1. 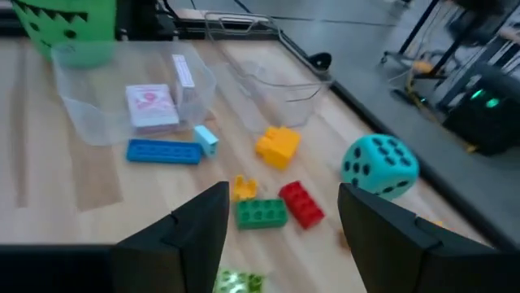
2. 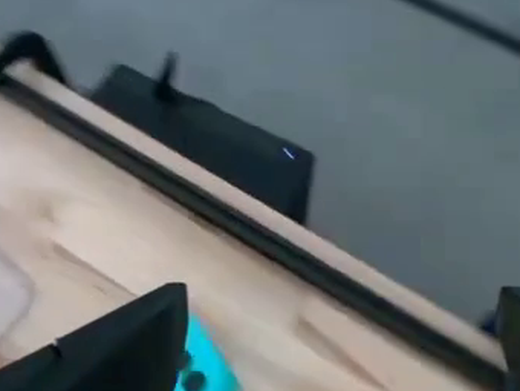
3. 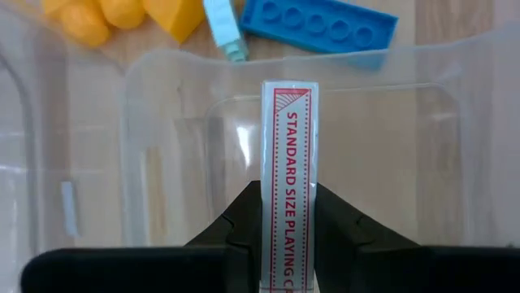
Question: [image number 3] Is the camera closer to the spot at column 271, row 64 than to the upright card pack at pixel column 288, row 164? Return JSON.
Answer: {"estimate": false}

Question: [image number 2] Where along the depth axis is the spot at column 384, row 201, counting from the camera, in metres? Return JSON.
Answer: {"estimate_m": 1.383}

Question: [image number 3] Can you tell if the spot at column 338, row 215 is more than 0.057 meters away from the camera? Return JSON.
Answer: {"estimate": true}

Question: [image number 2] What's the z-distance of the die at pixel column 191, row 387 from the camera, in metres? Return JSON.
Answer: {"estimate_m": 0.345}

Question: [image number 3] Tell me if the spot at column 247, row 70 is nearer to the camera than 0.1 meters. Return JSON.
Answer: {"estimate": false}

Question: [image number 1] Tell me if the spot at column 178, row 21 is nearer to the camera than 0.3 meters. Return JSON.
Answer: {"estimate": false}

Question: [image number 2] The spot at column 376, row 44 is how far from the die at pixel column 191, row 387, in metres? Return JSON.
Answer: {"estimate_m": 1.538}

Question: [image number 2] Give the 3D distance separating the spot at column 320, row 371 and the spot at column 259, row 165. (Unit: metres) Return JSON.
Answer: {"estimate_m": 0.243}

